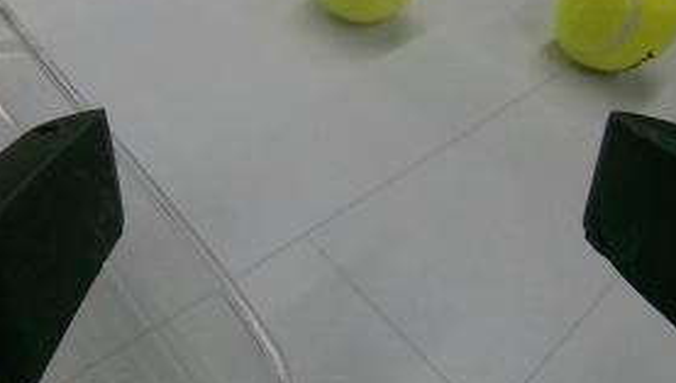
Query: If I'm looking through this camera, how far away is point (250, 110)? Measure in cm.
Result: About 24.6 centimeters
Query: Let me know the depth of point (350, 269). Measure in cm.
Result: About 19.6 centimeters
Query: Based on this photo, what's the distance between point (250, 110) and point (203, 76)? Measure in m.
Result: About 0.034 meters
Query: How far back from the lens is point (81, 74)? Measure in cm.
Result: About 24.5 centimeters
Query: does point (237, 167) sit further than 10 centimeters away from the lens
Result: Yes
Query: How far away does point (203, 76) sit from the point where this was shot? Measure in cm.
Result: About 25.8 centimeters
